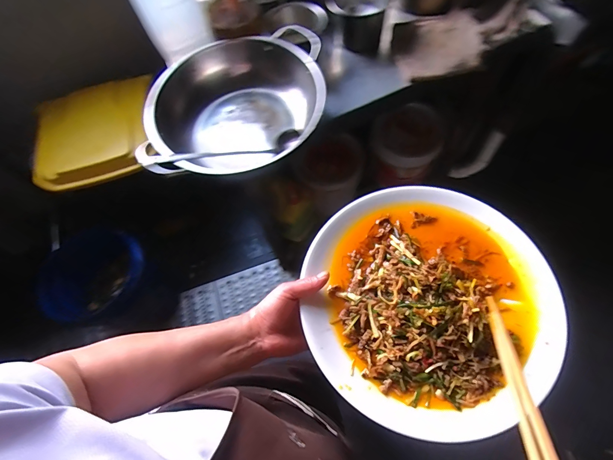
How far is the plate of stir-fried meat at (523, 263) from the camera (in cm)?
39.4
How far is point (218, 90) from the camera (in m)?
0.569
